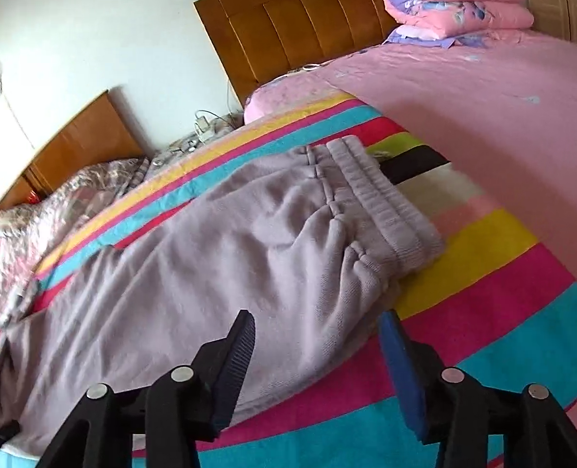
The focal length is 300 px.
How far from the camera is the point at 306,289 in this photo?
17.8 cm

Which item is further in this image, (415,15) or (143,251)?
(415,15)

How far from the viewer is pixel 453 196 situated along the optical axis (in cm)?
22.5

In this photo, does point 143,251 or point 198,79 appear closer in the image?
point 143,251

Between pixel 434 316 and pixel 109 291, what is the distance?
13.40 inches

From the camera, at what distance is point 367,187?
0.745ft

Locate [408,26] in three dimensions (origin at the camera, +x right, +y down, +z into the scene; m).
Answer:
(0.518, -0.964, 1.051)

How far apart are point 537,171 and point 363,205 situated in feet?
1.059

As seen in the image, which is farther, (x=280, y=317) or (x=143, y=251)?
(x=143, y=251)

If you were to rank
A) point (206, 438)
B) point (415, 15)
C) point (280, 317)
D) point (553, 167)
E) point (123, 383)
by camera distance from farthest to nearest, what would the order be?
point (415, 15)
point (553, 167)
point (123, 383)
point (280, 317)
point (206, 438)

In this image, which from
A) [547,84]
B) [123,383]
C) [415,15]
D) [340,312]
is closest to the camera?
[340,312]

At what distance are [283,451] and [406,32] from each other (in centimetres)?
149.5

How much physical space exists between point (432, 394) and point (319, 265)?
115 millimetres

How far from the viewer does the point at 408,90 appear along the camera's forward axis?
2.165 feet

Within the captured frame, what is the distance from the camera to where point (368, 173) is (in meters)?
0.246

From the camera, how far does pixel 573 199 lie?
25.3cm

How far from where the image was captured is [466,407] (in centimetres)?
5.6

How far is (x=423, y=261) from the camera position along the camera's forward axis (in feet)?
0.562

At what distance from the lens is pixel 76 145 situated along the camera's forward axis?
1.359m

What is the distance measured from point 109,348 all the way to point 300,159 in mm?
264

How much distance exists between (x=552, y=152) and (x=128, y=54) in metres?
1.750

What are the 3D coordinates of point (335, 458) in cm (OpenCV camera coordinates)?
(2.2, 12.1, 12.6)

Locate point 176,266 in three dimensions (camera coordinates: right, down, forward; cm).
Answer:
(-10.3, 2.9, 25.8)
